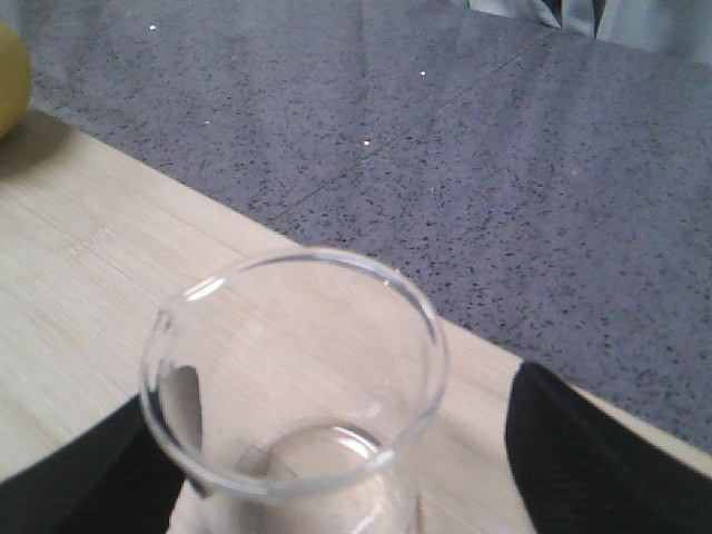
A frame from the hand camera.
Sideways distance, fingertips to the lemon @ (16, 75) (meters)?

0.145 left

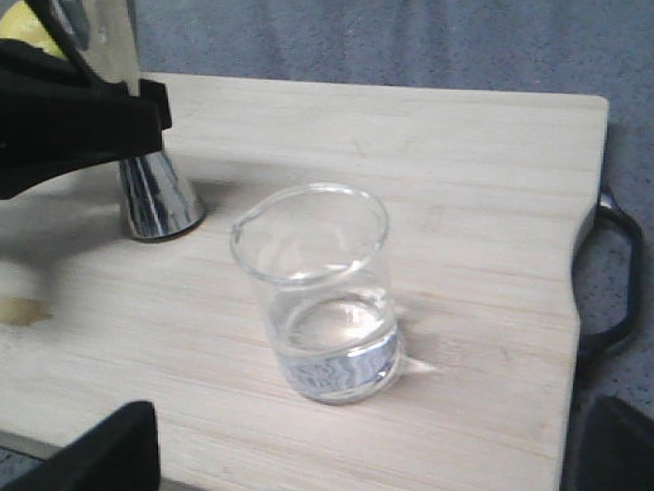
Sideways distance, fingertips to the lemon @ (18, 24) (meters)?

0.213 left

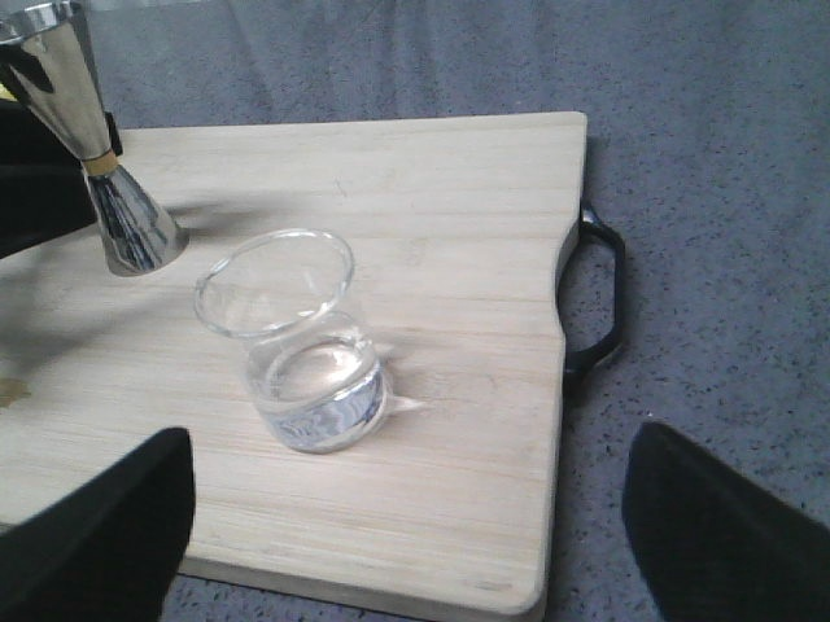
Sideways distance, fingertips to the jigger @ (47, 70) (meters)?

0.141 left

